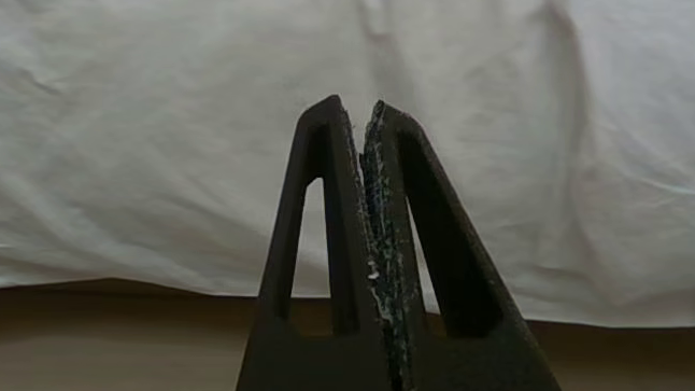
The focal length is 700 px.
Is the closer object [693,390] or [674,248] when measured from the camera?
[674,248]

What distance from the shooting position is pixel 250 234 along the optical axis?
622 mm

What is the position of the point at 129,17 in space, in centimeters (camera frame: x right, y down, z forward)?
(-17.6, -14.4, 54.7)

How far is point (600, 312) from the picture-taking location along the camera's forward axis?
2.116ft

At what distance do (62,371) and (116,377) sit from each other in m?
0.067

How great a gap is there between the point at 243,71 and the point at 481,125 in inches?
7.80

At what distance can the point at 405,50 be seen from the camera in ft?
1.829

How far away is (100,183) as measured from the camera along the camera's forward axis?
60.6 cm

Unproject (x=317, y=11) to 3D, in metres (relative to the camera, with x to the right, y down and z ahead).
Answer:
(-0.024, -0.148, 0.549)

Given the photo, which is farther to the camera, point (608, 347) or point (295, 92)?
point (608, 347)

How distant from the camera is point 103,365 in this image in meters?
0.841

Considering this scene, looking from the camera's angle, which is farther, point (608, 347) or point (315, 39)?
point (608, 347)

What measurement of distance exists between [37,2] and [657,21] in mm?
474

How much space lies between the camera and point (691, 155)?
49.8cm

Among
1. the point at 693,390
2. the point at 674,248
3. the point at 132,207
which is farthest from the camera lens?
the point at 693,390

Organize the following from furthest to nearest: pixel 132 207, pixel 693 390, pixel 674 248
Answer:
pixel 693 390 > pixel 132 207 > pixel 674 248

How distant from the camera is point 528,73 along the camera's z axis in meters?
0.548

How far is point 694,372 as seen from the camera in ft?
2.789

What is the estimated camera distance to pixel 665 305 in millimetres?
598

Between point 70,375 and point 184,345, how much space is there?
138 mm

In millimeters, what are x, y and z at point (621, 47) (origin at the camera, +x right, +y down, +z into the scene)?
(192, -104, 494)

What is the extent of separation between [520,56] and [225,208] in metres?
0.277

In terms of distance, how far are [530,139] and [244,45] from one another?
242 mm
